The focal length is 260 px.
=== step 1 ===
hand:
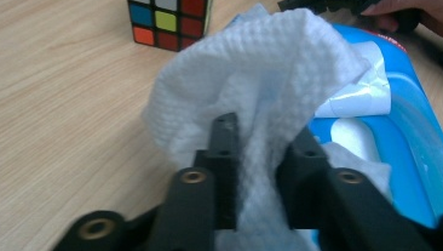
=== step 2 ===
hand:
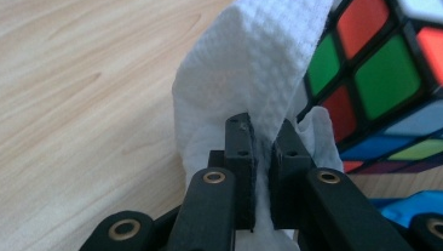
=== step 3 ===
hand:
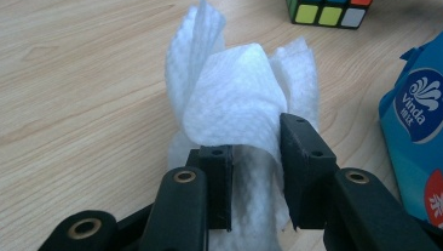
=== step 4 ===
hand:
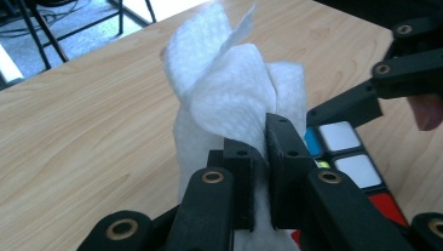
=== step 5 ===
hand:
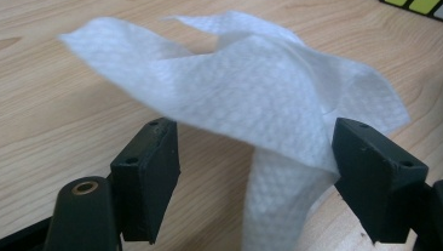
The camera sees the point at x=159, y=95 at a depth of twelve centimetres.
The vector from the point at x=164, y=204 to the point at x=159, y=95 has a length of five centimetres.
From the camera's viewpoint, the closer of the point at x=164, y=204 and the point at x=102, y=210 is the point at x=102, y=210.
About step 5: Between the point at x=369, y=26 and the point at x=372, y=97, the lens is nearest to the point at x=372, y=97.
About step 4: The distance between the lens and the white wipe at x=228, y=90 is nine centimetres.
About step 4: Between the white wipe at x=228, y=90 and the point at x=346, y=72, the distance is twenty-seven centimetres.
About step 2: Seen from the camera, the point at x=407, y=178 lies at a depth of eighteen centimetres.
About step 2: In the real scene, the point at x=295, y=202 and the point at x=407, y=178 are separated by fifteen centimetres, point to point.
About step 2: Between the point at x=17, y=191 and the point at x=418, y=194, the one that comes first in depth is the point at x=418, y=194.
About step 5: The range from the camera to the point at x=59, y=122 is thirteen centimetres.
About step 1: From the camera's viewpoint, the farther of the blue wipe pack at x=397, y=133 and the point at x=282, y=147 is the blue wipe pack at x=397, y=133.
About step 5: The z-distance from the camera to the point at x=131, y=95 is thirteen centimetres.
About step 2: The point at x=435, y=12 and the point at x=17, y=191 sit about nineteen centimetres from each other.
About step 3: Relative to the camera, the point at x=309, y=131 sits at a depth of eight centimetres.
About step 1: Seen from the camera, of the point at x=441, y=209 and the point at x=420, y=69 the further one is the point at x=420, y=69.
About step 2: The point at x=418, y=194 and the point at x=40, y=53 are twenty-three centimetres apart.
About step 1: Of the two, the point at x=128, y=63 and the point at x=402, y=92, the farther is the point at x=128, y=63.
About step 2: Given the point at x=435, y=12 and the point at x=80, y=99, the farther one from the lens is the point at x=80, y=99.
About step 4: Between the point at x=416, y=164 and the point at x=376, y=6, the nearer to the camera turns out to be the point at x=416, y=164.
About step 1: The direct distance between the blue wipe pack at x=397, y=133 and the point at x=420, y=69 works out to seventeen centimetres.
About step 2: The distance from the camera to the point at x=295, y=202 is eight centimetres.
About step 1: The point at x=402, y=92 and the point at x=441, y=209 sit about six centimetres from each other.
